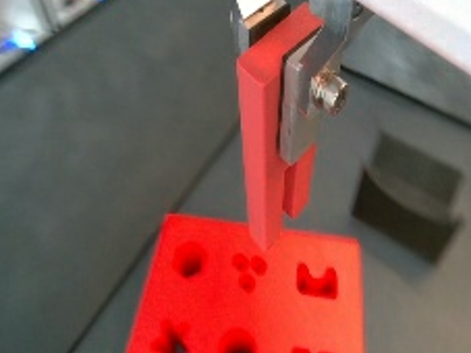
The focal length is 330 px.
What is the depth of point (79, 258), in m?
0.38
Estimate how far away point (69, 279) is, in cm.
36.6
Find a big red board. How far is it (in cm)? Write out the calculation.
Location: (237, 347)
Opposite edges: (131, 335), (362, 335)
Size in the image = 362 - 131 = 231 px
Actual size ≈ 23.0 cm
Distance from the camera = focal length * actual size / size in the image = 330 * 23.0 / 231 = 32.9 cm
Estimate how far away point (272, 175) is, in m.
0.15
